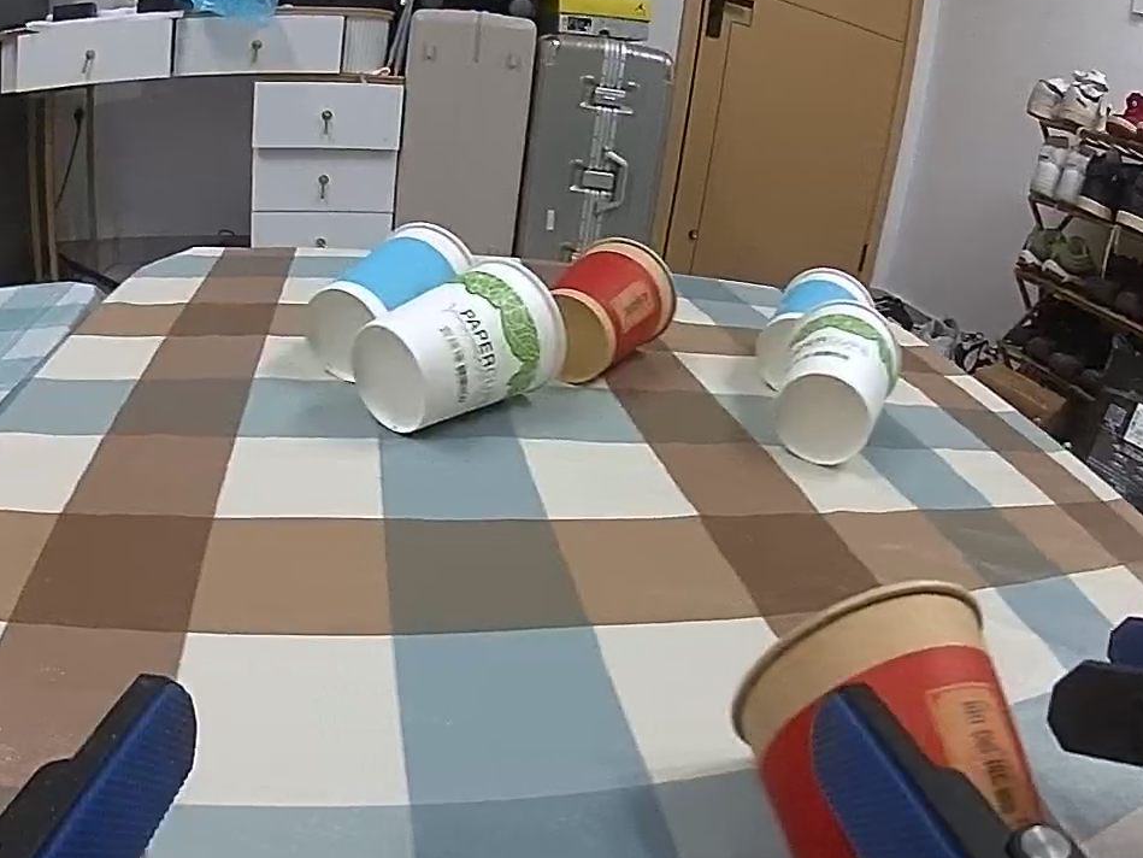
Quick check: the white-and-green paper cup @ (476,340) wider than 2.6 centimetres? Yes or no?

Yes.

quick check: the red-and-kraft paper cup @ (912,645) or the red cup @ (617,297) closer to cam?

The red-and-kraft paper cup.

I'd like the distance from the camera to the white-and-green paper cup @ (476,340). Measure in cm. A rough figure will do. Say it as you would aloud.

Thirty-three centimetres.

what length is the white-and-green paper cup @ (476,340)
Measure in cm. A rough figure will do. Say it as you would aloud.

Ten centimetres.

